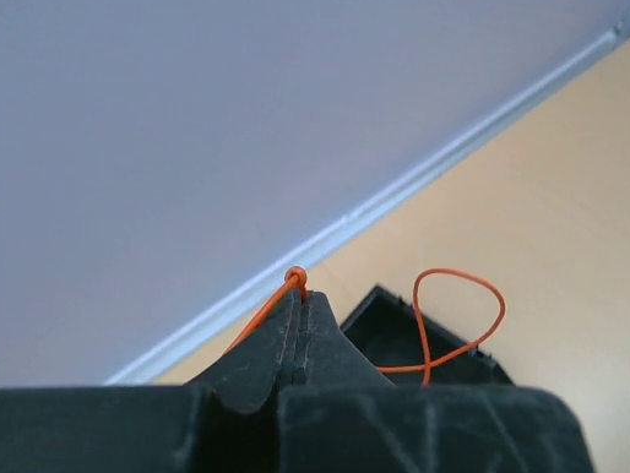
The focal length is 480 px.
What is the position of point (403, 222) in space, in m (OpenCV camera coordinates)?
(0.115, -0.018, 0.618)

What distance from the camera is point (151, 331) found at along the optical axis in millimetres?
575

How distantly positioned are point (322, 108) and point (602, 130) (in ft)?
1.287

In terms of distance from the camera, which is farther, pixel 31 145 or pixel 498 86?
pixel 498 86

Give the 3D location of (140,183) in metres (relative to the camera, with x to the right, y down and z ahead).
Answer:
(-0.158, -0.048, 0.436)

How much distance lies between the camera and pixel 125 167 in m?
0.417

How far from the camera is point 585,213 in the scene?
563 mm

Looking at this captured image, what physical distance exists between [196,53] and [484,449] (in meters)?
0.407

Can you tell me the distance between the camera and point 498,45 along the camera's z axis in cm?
60.7

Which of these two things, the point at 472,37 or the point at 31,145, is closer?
the point at 31,145

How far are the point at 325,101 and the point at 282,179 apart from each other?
98mm

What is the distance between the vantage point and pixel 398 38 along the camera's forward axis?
0.505 metres

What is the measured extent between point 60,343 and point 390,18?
478mm

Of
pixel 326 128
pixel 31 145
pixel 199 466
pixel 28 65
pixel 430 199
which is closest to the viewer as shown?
pixel 199 466

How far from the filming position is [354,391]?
1.33 inches

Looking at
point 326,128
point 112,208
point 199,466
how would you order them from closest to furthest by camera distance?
point 199,466 < point 112,208 < point 326,128

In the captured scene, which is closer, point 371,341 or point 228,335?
point 371,341

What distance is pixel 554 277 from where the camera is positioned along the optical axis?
52.8cm

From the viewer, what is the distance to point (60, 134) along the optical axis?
1.207ft

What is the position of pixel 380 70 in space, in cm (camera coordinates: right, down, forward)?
(7.1, -17.9, 51.8)

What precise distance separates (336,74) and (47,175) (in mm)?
282

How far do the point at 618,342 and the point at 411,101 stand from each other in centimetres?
34.7

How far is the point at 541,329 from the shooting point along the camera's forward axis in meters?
0.499
